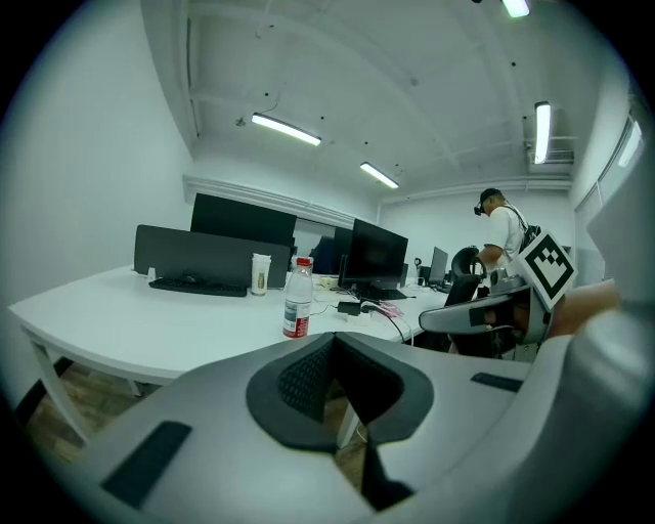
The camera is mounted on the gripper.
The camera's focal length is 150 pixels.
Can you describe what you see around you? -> I'm in a white-walled office with long lights on the ceiling and a white table holding drink containers, cables and computer equipment. Someone in a white top stands on the right, near a black-and-white square marker. Parts of a grey device fill the bottom of my view.
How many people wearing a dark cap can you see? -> Just one.
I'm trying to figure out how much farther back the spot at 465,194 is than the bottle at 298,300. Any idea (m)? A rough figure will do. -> 2.4 m
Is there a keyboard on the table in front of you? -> Yes, a black keyboard is lying on the left part of the table.
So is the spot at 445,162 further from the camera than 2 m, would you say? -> Yes
